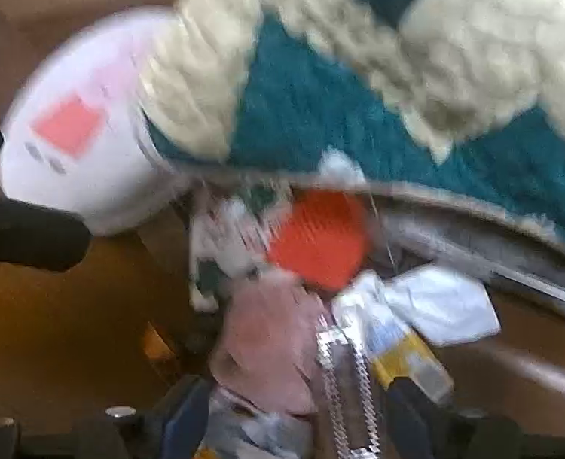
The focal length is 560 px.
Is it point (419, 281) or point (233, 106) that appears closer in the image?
point (233, 106)

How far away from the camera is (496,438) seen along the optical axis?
0.083 m

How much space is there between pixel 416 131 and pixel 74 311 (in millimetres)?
496

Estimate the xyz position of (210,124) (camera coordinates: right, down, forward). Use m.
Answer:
(-0.042, -0.062, 0.325)

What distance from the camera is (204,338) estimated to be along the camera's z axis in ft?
1.869

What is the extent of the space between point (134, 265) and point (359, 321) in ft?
0.961

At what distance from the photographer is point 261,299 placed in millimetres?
489

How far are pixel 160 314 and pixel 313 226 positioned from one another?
0.651 ft

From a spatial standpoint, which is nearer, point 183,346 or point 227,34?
point 227,34

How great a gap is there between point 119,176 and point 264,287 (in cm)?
16.3

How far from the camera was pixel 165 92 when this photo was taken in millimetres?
319

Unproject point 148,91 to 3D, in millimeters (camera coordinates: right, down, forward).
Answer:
(-82, -84, 329)

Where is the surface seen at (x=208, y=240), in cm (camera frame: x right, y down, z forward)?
(-8.0, 1.1, 60.2)

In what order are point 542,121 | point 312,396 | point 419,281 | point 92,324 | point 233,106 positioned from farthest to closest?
point 92,324
point 419,281
point 312,396
point 233,106
point 542,121

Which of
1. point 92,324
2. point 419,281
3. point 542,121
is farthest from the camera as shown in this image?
point 92,324

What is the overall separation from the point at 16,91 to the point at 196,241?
0.593m

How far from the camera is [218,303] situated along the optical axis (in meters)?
0.563

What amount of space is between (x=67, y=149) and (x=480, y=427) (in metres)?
0.524

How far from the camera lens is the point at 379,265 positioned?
54.7cm

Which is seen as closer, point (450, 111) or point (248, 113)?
point (450, 111)

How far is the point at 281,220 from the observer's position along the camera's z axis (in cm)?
56.9

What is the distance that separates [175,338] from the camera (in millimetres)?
583

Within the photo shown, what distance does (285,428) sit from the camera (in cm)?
44.1
